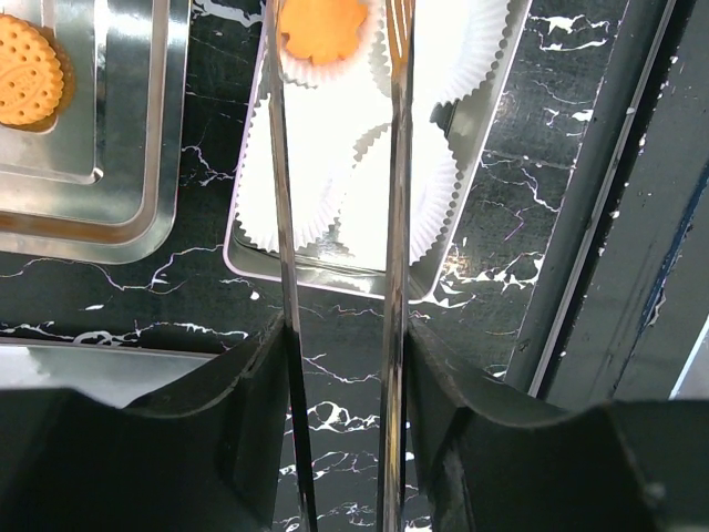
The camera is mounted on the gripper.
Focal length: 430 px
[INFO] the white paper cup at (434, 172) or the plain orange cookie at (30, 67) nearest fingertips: white paper cup
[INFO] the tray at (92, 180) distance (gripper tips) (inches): 7.1
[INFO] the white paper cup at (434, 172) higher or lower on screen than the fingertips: higher
